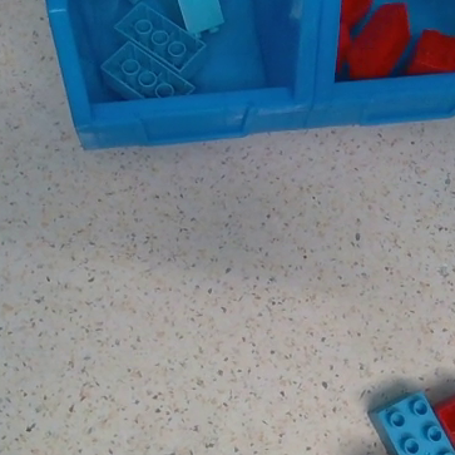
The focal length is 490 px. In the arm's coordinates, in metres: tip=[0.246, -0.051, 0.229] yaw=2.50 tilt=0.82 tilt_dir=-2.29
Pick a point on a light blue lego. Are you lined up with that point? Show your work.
Light blue lego: at (418, 445)
Spot straight below the gripper: (199, 424)
Error right in the picture ≈ 0.126 m
Error up in the picture ≈ -0.011 m
Picture right, in the arm's axes = (cos(yaw), sin(yaw)) = (cos(2.50), sin(2.50)) = (-0.801, 0.598)
Picture up, in the arm's axes = (-sin(yaw), cos(yaw)) = (-0.598, -0.801)
Move = error right × picture right + error up × picture up = 0.126 × (-0.801, 0.598) + (-0.011) × (-0.598, -0.801) = (-0.094, 0.084) m
Goal = tip + move = (0.246, -0.051) + (-0.094, 0.084) = (0.152, 0.033) m
Length of the move = √((-0.094)² + 0.084²) = 0.126 m
Lined up (within 0.02 m)? 0.126 ≥ 0.02, so no
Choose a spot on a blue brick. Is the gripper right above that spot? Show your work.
Blue brick: at (142, 25)
Spot straight below the gripper: (199, 424)
Error right in the picture ≈ -0.049 m
Error up in the picture ≈ 0.281 m
Picture right, in the arm's axes = (cos(yaw), sin(yaw)) = (cos(2.50), sin(2.50)) = (-0.801, 0.598)
Picture up, in the arm's axes = (-sin(yaw), cos(yaw)) = (-0.598, -0.801)
Move = error right × picture right + error up × picture up = -0.049 × (-0.801, 0.598) + 0.281 × (-0.598, -0.801) = (-0.129, -0.254) m
Goal = tip + move = (0.246, -0.051) + (-0.129, -0.254) = (0.117, -0.305) m
Length of the move = √((-0.129)² + (-0.254)²) = 0.285 m
Lined up (within 0.02 m)? 0.285 ≥ 0.02, so no
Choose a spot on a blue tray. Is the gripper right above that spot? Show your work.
Blue tray: at (287, 72)
Spot straight below the gripper: (199, 424)
Error right in the picture ≈ 0.052 m
Error up in the picture ≈ 0.216 m
Picture right, in the arm's axes = (cos(yaw), sin(yaw)) = (cos(2.50), sin(2.50)) = (-0.801, 0.598)
Picture up, in the arm's axes = (-sin(yaw), cos(yaw)) = (-0.598, -0.801)
Move = error right × picture right + error up × picture up = 0.052 × (-0.801, 0.598) + 0.216 × (-0.598, -0.801) = (-0.171, -0.142) m
Goal = tip + move = (0.246, -0.051) + (-0.171, -0.142) = (0.075, -0.193) m
Length of the move = √((-0.171)² + (-0.142)²) = 0.222 m
Lined up (within 0.02 m)? 0.222 ≥ 0.02, so no
